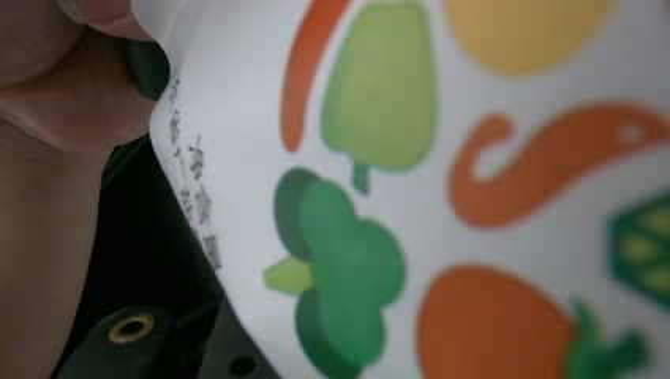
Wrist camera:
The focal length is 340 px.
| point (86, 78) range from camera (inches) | 3.6 |
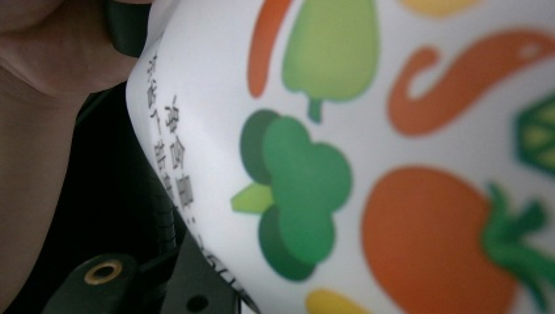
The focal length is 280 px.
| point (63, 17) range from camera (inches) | 3.5 |
